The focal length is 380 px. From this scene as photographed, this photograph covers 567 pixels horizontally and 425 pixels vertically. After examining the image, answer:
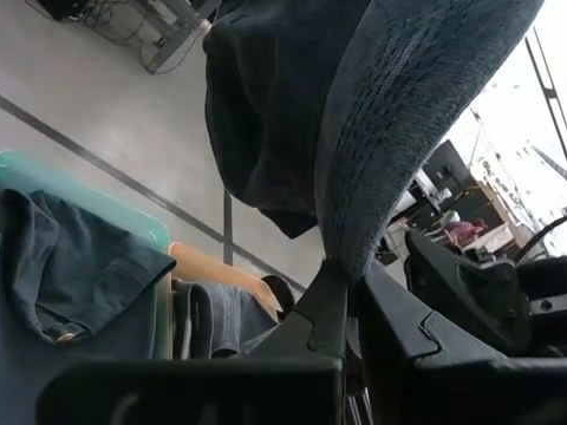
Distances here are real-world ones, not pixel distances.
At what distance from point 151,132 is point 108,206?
82.45 inches

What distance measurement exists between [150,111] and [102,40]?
21.67 inches

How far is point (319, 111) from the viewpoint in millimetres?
108

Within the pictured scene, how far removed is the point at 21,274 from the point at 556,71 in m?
3.720

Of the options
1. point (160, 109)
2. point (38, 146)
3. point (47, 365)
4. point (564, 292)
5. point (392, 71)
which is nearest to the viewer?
point (392, 71)

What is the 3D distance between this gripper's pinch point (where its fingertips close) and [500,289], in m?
0.161

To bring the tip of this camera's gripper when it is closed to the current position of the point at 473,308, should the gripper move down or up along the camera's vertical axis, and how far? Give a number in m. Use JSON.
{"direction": "down", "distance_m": 0.033}

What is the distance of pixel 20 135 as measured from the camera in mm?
1650

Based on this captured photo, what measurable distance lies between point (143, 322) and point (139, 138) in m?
2.070

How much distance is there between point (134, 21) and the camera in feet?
9.353

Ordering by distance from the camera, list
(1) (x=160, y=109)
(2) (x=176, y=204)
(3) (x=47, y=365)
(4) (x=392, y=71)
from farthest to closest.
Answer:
(1) (x=160, y=109)
(2) (x=176, y=204)
(3) (x=47, y=365)
(4) (x=392, y=71)

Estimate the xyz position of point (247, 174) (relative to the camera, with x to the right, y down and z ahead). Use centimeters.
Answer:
(-1.2, -1.4, 13.7)

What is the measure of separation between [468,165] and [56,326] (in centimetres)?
432.3

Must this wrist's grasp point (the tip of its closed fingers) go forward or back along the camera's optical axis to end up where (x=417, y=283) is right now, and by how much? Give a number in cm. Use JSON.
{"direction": "forward", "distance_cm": 10.1}

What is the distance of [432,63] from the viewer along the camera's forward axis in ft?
0.262

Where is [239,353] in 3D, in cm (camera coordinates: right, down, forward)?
(-5.2, 16.8, 46.0)

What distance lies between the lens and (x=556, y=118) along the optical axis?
3031mm

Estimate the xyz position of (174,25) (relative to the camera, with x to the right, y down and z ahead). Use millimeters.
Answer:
(-781, -1353, 2845)

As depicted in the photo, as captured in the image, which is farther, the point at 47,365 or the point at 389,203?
the point at 47,365

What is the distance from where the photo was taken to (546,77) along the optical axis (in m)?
2.941

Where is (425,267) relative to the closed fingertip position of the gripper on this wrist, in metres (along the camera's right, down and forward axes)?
(0.059, 0.011, 0.099)

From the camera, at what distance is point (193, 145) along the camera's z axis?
2.719m

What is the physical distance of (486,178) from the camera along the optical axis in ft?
12.958

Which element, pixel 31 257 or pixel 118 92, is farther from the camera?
pixel 118 92

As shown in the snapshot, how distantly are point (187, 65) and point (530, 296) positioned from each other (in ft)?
11.668

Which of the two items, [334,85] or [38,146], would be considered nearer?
[334,85]

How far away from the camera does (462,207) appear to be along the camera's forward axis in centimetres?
417.1
